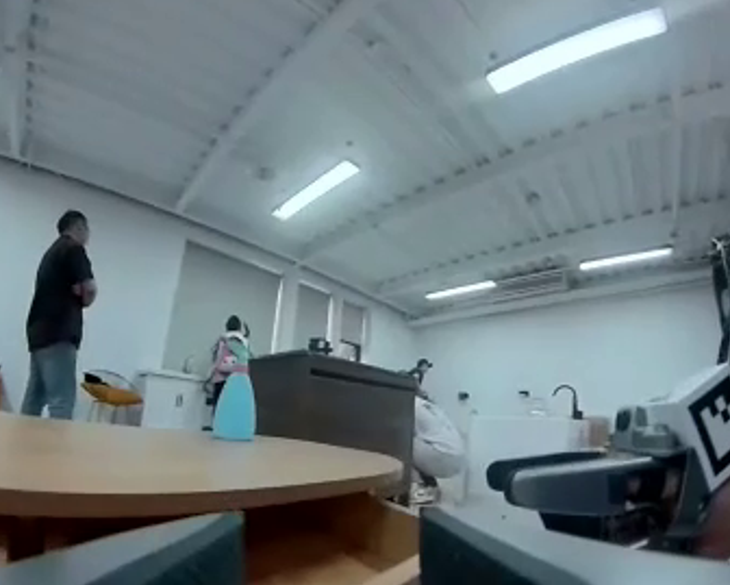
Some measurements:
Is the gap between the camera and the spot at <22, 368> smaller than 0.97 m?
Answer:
nope
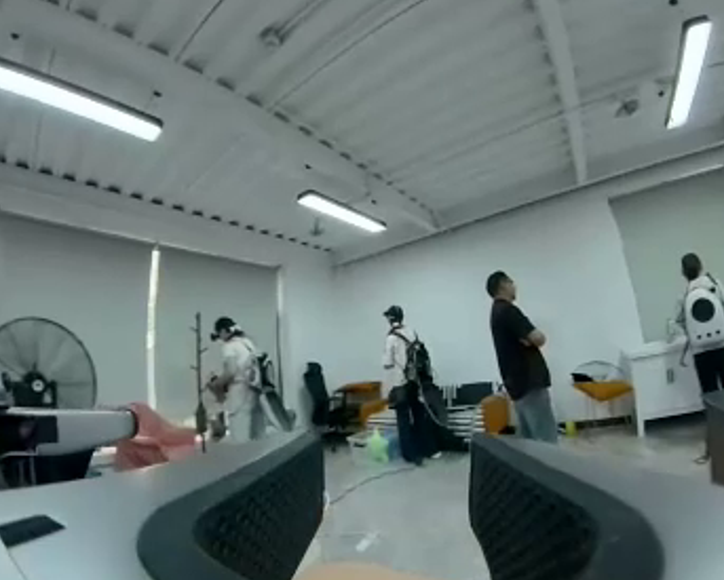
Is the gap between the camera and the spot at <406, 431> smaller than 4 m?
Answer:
yep
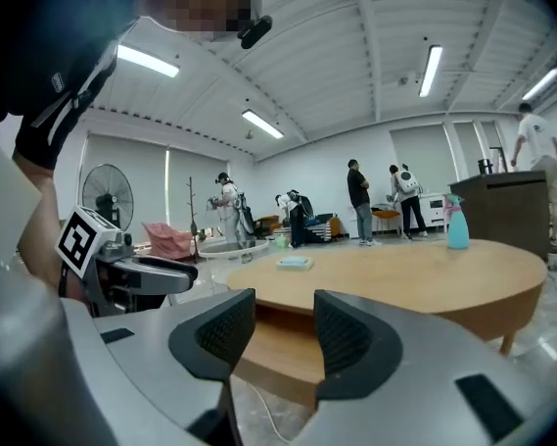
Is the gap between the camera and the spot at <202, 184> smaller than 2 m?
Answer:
nope
